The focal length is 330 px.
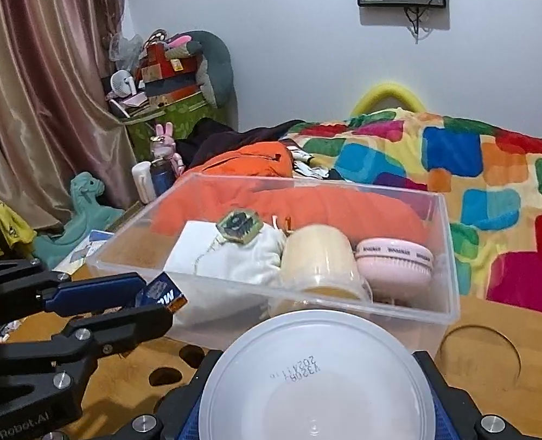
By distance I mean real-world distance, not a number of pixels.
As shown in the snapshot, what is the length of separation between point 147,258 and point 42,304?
151 mm

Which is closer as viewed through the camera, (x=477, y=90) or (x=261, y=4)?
(x=477, y=90)

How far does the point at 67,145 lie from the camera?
66.77 inches

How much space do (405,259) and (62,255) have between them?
1.820 m

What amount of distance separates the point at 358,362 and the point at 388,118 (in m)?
0.936

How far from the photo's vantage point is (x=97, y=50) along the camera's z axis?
1.712 m

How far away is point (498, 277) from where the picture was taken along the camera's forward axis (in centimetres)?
42.1

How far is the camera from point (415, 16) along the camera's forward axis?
4.035 ft

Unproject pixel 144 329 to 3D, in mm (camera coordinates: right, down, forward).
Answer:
(-61, 49, 144)

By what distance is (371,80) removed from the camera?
5.002ft

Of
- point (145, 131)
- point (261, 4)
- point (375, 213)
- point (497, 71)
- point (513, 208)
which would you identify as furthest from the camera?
point (145, 131)

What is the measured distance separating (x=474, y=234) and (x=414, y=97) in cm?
117.5

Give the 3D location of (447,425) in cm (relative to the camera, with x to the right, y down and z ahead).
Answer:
(4.3, 5.0, 6.3)

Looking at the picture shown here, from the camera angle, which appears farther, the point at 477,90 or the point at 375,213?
the point at 477,90

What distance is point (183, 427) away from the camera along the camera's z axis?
0.071 metres

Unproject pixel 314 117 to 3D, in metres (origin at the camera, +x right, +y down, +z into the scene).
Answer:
(0.228, -0.573, 1.787)

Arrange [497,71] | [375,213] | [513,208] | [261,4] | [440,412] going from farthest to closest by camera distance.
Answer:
[261,4] > [497,71] > [513,208] > [375,213] > [440,412]

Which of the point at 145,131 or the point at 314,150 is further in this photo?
the point at 145,131

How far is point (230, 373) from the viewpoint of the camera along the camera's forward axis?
0.298ft

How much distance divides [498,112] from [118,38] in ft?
7.247

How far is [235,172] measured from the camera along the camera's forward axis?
483 mm

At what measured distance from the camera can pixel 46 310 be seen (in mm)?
139

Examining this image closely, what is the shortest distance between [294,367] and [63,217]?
196.7cm
